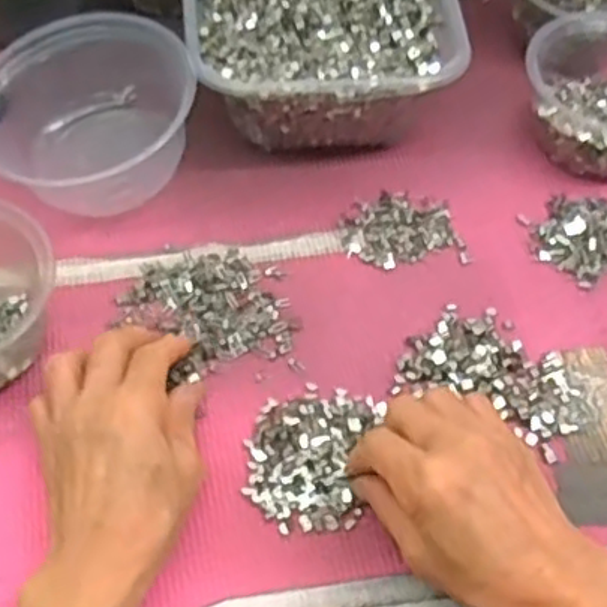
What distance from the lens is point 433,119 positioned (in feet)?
1.93

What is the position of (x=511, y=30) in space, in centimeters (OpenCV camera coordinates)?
(15.7, -20.5, 64.2)

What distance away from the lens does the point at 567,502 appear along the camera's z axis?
433 millimetres

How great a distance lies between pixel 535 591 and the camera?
33.5 cm

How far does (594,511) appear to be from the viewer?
1.407 feet

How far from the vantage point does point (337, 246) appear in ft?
1.73

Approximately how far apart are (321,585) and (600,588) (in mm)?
134

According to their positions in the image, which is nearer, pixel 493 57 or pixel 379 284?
pixel 379 284

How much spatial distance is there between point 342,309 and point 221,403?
9.3 centimetres

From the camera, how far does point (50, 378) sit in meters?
0.42

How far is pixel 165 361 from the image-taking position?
0.43 m

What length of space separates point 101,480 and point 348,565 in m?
0.13

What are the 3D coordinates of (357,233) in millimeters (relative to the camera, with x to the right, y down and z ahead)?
(34, -44, 531)

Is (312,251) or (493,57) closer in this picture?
(312,251)

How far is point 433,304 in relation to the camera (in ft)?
1.64

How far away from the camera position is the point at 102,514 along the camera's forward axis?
368 millimetres

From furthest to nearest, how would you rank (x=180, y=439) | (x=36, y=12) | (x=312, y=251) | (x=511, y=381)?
(x=36, y=12), (x=312, y=251), (x=511, y=381), (x=180, y=439)

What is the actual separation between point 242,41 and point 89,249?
166mm

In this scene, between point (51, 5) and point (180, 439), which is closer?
point (180, 439)

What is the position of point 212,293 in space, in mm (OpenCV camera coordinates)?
(-54, -6, 502)

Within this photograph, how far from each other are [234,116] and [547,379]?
263 mm

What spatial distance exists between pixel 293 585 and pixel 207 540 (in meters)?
0.05

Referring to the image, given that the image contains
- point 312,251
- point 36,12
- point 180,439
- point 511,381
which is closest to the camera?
point 180,439
